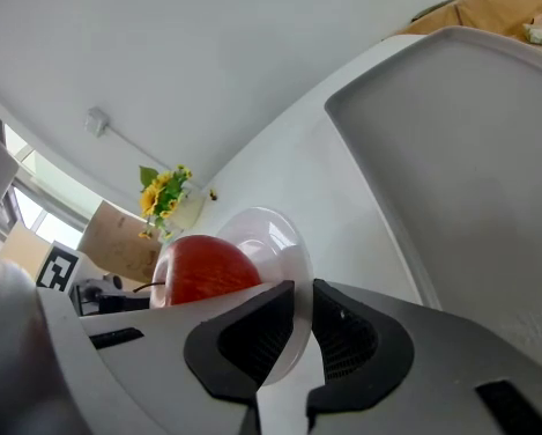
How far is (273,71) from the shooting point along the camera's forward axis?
424 millimetres

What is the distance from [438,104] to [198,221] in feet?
1.865

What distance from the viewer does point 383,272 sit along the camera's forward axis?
118 mm

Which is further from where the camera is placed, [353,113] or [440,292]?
[353,113]

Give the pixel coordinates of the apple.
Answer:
(202, 266)

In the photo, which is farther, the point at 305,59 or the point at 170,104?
the point at 170,104

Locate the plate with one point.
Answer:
[271, 240]

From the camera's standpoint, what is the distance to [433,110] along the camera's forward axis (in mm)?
108

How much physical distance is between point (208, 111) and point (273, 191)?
438mm

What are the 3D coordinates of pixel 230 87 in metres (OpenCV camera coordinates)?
(-0.140, -0.397, 0.458)

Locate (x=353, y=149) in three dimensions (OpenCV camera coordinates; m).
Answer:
(0.084, -0.070, 0.158)

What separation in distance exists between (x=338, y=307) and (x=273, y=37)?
613 millimetres

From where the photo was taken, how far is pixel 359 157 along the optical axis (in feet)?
0.514

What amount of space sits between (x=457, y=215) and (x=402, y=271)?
58 mm

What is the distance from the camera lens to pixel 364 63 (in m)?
0.252

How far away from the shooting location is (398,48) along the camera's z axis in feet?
0.628

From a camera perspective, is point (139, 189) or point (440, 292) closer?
point (440, 292)

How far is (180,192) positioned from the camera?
17.81 inches

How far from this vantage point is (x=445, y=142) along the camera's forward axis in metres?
0.096
